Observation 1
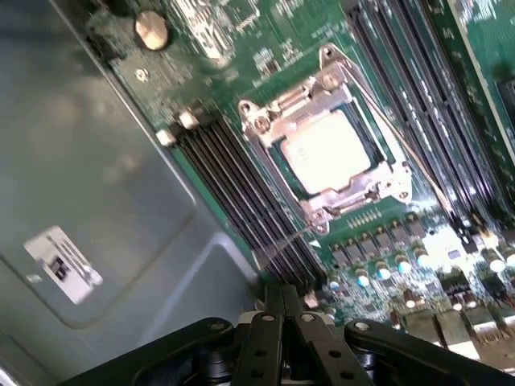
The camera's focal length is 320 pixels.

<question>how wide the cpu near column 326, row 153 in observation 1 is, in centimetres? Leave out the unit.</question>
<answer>4.2</answer>
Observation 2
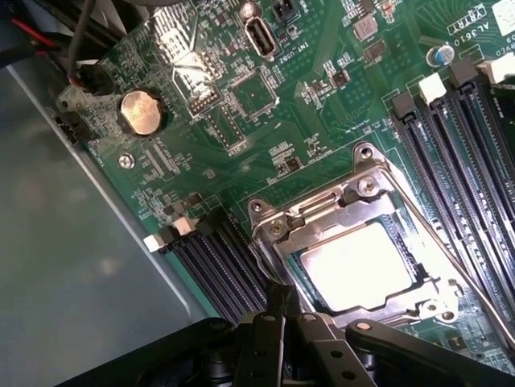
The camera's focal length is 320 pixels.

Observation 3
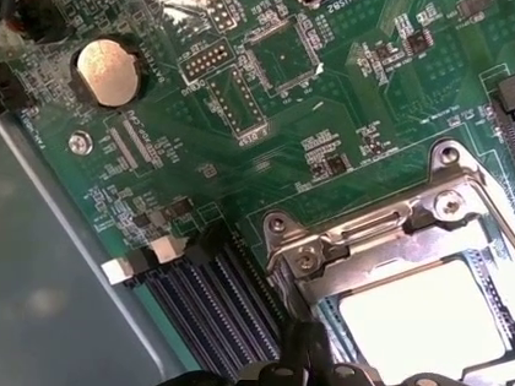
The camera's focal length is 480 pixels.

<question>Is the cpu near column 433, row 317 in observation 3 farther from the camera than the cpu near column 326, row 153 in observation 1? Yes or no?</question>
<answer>no</answer>
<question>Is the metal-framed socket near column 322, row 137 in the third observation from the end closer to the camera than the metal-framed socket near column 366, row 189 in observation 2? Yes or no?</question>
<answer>no</answer>
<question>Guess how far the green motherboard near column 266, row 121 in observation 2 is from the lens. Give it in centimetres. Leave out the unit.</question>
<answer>14.1</answer>
